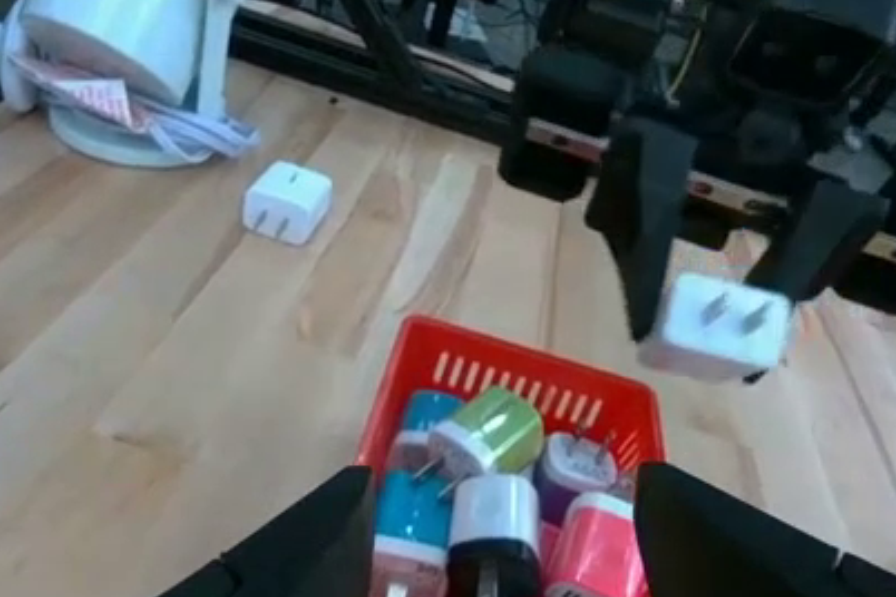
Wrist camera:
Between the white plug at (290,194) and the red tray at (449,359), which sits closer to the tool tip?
red tray
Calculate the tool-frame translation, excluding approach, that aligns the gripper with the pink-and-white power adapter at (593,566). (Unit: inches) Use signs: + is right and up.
1.4, -3.4
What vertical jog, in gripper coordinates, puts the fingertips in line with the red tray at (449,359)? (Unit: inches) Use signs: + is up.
-1.8
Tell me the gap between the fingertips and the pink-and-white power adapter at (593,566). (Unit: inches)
5.5
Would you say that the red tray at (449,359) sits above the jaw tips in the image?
yes
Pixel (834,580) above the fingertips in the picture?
no
